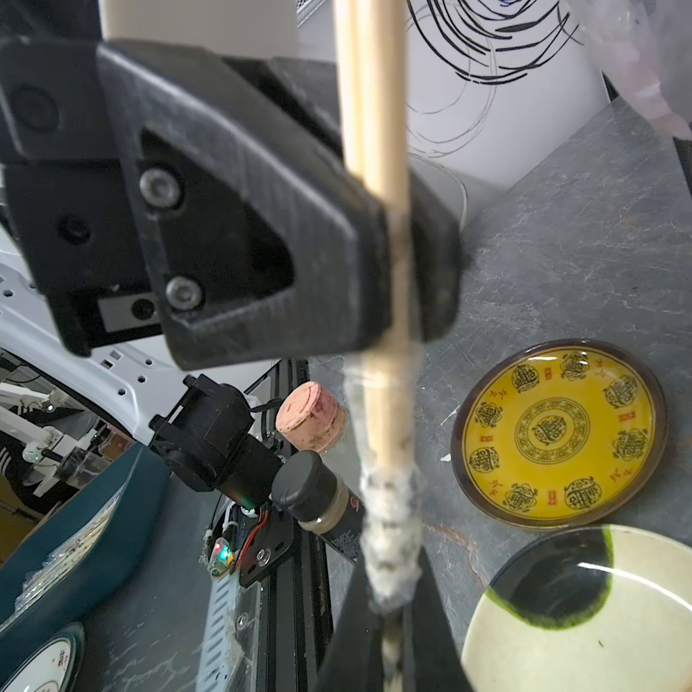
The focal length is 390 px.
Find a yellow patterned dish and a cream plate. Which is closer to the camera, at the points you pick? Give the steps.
Yellow patterned dish: pixel (560, 424), depth ≈ 28.5 cm
Cream plate: pixel (606, 606), depth ≈ 19.9 cm
Depths: 19.9 < 28.5
Closer: cream plate
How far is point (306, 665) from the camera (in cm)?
28.2
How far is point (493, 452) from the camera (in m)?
0.303
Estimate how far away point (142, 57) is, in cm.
6.8
